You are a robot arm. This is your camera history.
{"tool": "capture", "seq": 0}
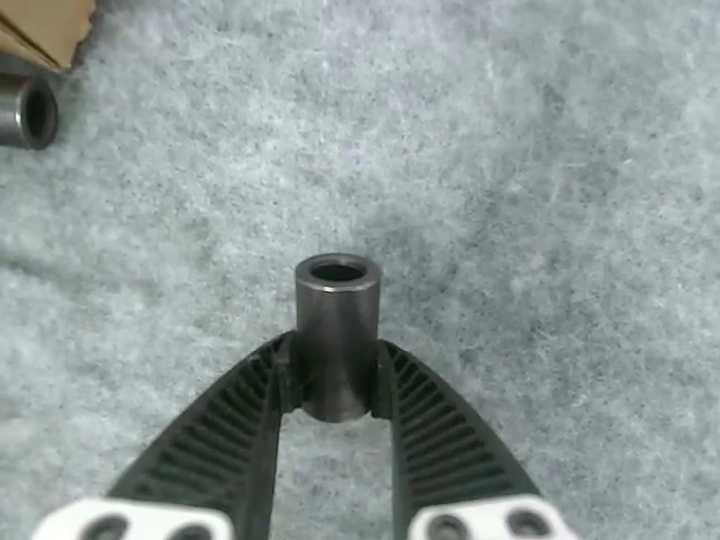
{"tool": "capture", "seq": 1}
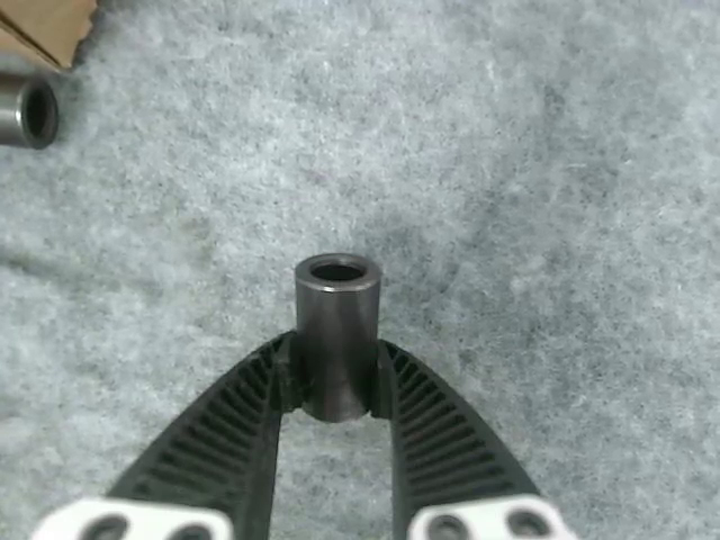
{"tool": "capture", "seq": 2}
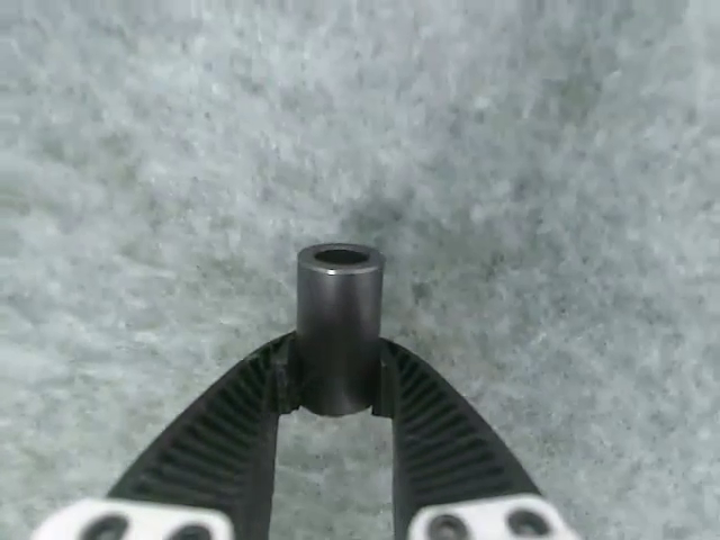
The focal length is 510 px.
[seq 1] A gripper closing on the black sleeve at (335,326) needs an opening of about 0.7 inches.
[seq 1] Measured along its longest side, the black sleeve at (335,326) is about 1.6 inches.
